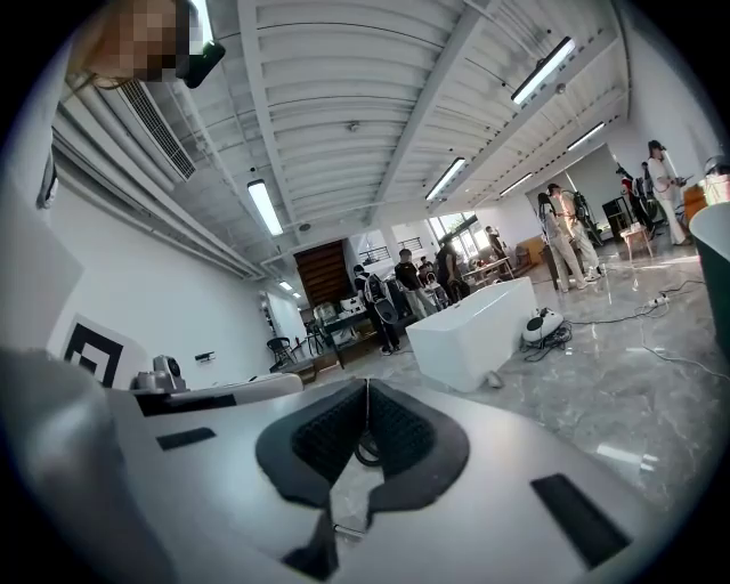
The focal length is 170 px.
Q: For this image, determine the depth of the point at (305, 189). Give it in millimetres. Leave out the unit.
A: 2282
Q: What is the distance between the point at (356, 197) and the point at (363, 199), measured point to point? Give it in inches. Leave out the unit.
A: 7.4
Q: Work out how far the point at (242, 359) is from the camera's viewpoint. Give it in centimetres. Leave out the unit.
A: 243.8
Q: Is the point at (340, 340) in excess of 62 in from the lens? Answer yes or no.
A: Yes.
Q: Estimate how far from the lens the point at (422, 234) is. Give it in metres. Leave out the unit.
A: 5.572
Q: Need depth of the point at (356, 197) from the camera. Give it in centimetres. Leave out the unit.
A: 298.4
